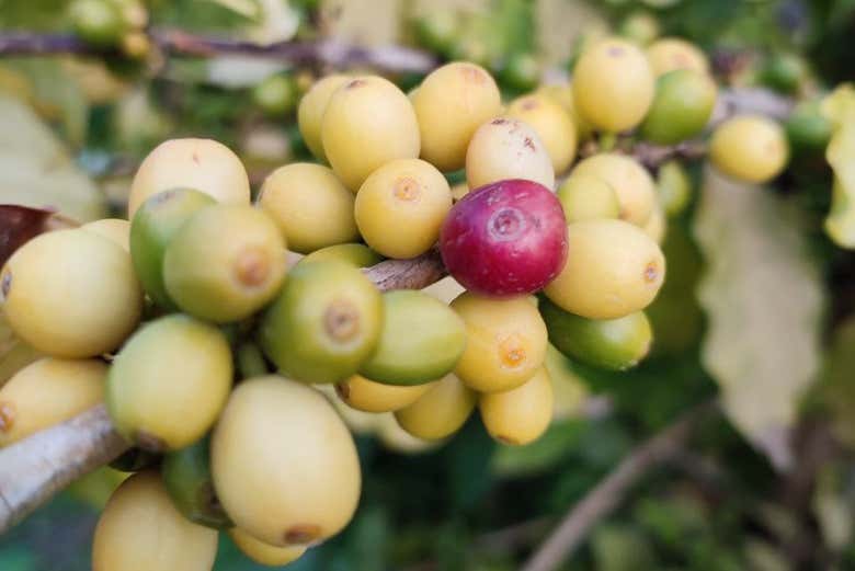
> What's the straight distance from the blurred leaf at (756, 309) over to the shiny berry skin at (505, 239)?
12.8 cm.
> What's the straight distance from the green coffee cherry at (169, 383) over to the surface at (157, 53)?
14.3 cm.
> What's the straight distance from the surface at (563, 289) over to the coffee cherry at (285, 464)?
4.3 cm.
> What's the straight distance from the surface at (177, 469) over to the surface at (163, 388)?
1.2 cm.
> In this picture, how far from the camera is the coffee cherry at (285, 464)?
11.8 cm.
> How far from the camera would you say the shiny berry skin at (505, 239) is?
13.1 cm.
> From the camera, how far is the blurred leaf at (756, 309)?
24.4 cm.
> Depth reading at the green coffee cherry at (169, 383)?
11.8 cm.
